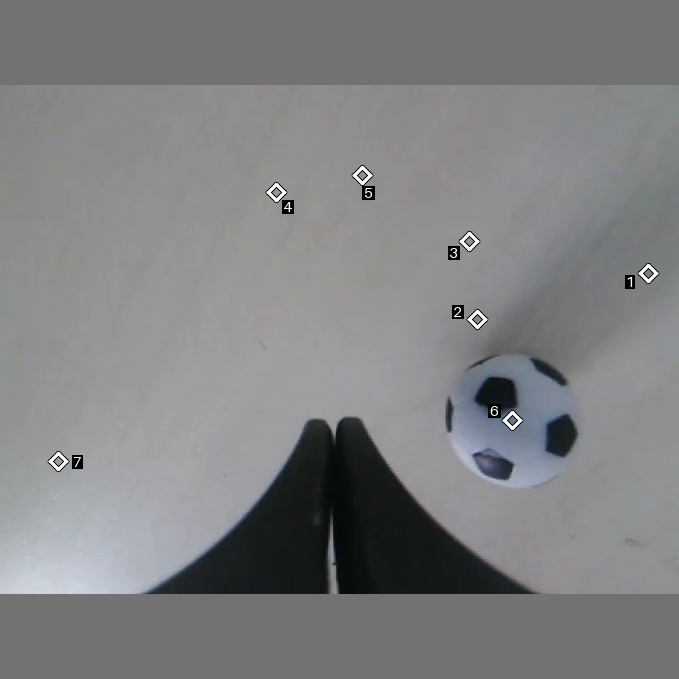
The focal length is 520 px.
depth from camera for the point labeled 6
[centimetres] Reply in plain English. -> In camera coordinates, the point labeled 6 has a depth of 13 centimeters.
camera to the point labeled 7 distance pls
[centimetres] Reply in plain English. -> The point labeled 7 lies at roughly 19 centimeters from the camera.
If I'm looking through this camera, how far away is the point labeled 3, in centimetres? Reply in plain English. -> From the viewpoint of this photo, the point labeled 3 is 14 centimeters away.
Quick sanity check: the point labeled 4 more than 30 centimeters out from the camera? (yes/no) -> No
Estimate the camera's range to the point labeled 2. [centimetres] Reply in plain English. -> From where the picture was taken, the point labeled 2 is about 15 centimeters away.
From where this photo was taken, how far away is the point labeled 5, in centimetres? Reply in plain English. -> Along the camera's viewing axis, the point labeled 5 is 14 centimeters out.
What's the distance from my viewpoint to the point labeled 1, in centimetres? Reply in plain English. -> The depth at the point labeled 1 is 14 centimeters.
